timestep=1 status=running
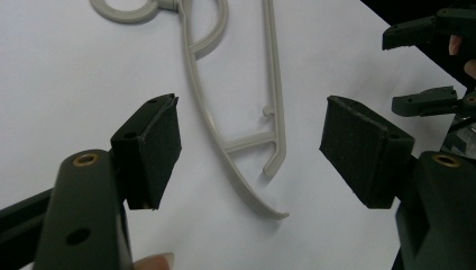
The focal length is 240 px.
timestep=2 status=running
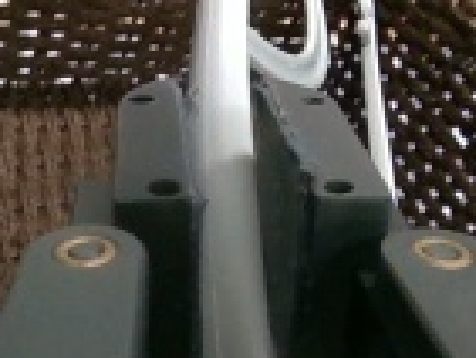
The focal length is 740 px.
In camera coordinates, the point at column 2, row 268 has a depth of 302 mm.
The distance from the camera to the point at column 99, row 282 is 73 mm.
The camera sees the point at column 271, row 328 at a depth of 97 mm.
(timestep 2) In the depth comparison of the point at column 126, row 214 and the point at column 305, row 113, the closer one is the point at column 126, row 214.
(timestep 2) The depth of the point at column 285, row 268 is 93 mm.
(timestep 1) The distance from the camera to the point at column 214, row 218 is 189 mm.
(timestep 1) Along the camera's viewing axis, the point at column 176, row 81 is 223 mm out.
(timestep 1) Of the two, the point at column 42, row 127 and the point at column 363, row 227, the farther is the point at column 363, row 227.
